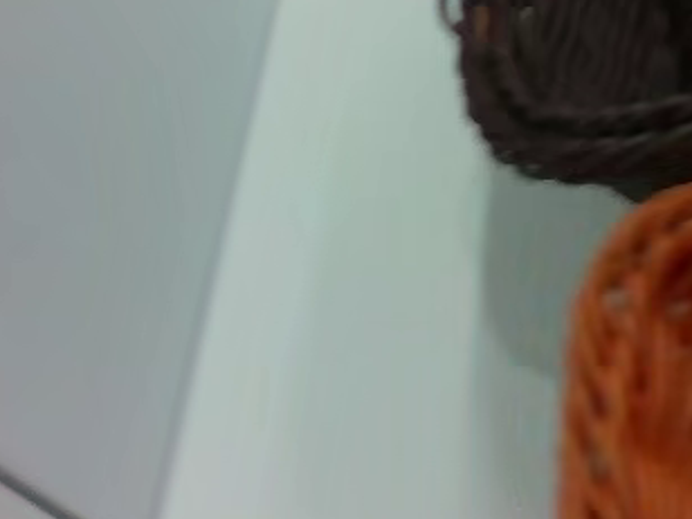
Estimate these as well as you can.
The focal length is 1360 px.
> What is the distance between the camera and the spot at [25, 403]? Answer in centimeters.
The spot at [25, 403] appears at a camera distance of 50.1 cm.
> What is the distance between the camera and the spot at [297, 367]? Answer in centimeters.
The spot at [297, 367] appears at a camera distance of 58.3 cm.
> What is the distance between the camera and the spot at [311, 383]? Answer in centimeters.
The spot at [311, 383] appears at a camera distance of 57.5 cm.
